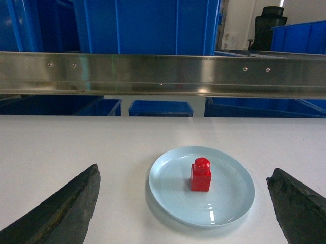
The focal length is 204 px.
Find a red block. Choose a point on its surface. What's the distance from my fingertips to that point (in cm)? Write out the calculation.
Where the fingertips would meet: pixel (183, 171), depth ≈ 10.1 cm
Red block: pixel (200, 174), depth ≈ 33.5 cm
Forward = object depth − fingertip depth = 33.5 − 10.1 = 23.4 cm
Right of the fingertips ≈ 4.8 cm
Down from the fingertips ≈ 5.8 cm
Total distance = √(forward² + right² + down²) = √(23.4² + 4.8² + 5.8²) = 24.6 cm
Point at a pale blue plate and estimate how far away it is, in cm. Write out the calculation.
Location: (168, 196)
Edge pixels: (150, 187), (253, 187)
Apparent size = 253 − 150 = 103 px
Real size ≈ 17.9 cm
Depth = focal length × real size ÷ apparent size = 204 × 17.9 ÷ 103 = 35.5 cm
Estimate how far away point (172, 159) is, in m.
0.421
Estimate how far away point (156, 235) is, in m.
0.287
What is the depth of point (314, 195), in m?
0.079
